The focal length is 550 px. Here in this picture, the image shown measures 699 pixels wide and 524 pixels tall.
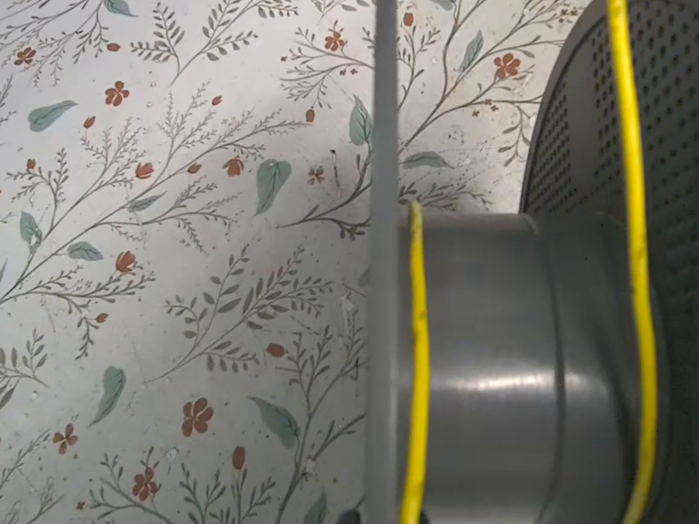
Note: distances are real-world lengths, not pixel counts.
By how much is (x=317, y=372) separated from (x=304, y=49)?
0.187m

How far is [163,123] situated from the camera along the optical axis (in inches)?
13.44

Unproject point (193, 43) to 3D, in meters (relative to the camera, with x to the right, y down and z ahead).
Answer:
(-0.100, -0.134, 0.357)

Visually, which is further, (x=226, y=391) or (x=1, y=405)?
(x=1, y=405)

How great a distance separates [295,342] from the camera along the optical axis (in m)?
0.282

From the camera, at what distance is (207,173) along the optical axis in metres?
0.324

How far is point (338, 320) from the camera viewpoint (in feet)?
0.922

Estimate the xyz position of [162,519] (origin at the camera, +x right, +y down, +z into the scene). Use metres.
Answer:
(-0.086, 0.111, 0.268)

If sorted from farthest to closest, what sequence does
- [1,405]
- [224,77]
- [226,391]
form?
[224,77] → [1,405] → [226,391]

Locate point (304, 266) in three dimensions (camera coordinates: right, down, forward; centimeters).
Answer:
(-2.3, 0.2, 29.4)

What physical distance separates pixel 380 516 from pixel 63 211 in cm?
31.9

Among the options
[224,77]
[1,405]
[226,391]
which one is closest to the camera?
[226,391]

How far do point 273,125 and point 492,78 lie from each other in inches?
5.15

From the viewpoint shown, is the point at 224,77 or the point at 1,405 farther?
the point at 224,77

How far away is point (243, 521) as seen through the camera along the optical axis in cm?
26.1

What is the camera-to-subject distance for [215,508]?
0.868ft

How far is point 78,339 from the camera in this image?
0.305 meters

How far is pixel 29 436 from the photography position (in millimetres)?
293

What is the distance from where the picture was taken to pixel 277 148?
32.0 cm

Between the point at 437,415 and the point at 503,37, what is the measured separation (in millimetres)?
254

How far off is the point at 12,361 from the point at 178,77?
0.179m

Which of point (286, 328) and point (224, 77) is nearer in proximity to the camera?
point (286, 328)

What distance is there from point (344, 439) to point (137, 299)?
0.134 meters
